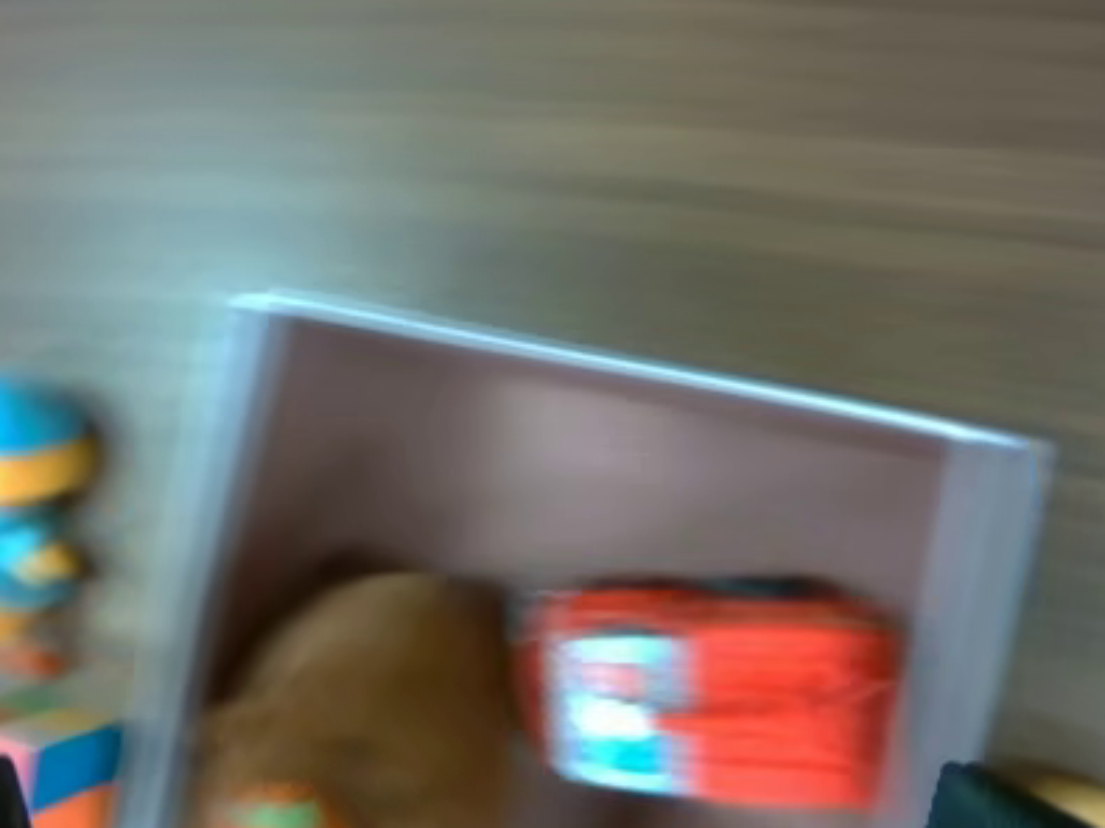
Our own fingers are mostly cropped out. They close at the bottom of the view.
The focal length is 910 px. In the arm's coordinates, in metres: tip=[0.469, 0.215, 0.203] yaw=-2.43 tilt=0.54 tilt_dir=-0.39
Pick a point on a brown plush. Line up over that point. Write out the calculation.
Brown plush: pixel (370, 720)
Spot straight below the gripper: (634, 630)
Gap right in the picture: about -0.066 m
Gap up in the picture: about -0.023 m
Picture right, in the arm's axes = (cos(yaw), sin(yaw)) = (cos(-2.43), sin(-2.43)) = (-0.757, -0.653)
Picture up, in the arm's axes = (-sin(yaw), cos(yaw)) = (0.653, -0.757)
Move = gap right * picture right + gap up * picture up = -0.066 * (-0.757, -0.653) + (-0.023) * (0.653, -0.757) = (0.035, 0.061) m
Target = tip + move = (0.469, 0.215) + (0.035, 0.061) = (0.504, 0.276) m
Length of the move = sqrt(0.035^2 + 0.061^2) = 0.070 m
Lined up to begin with (within 0.02 m)? 0.070 >= 0.02, so no
